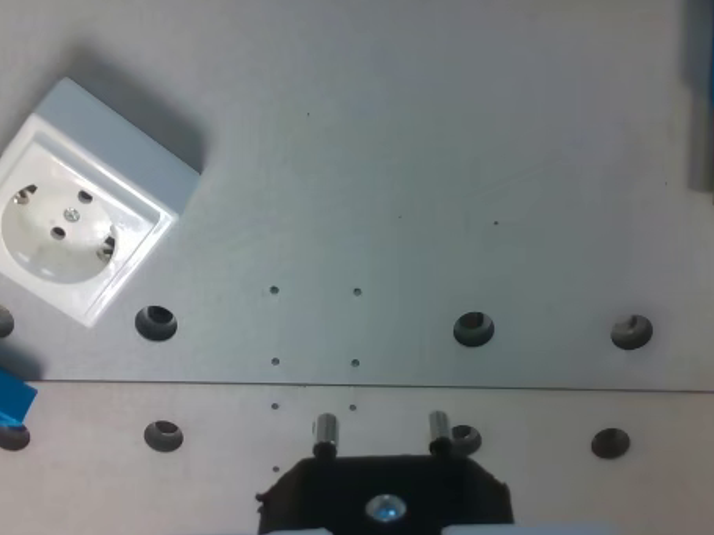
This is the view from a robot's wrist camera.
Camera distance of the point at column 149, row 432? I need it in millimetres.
440 mm
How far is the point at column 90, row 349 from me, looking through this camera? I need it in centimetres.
42.1 cm
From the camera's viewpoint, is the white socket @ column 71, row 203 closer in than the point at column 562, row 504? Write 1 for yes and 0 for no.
1
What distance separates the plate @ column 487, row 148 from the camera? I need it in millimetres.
384 mm
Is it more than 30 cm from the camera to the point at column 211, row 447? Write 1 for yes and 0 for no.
1
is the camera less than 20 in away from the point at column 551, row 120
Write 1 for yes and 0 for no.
1
